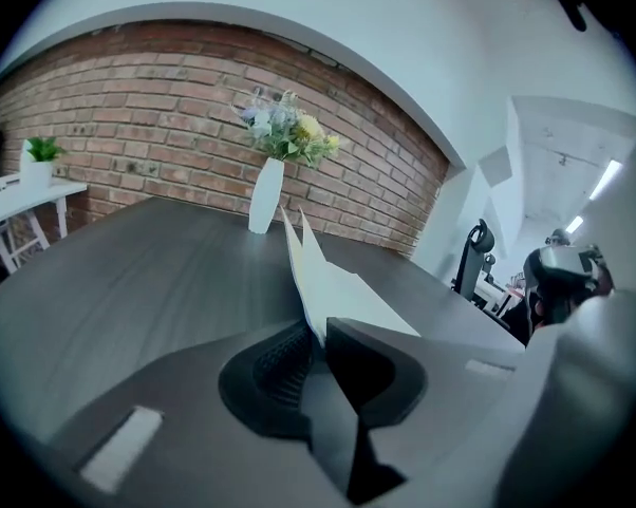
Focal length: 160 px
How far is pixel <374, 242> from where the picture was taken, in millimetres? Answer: 817 mm
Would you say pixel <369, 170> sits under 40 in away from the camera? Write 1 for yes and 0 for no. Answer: 1
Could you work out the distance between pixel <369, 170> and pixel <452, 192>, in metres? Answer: 0.64 m
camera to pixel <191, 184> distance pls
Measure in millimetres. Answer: 419 mm
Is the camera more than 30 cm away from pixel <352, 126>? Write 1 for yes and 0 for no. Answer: 1
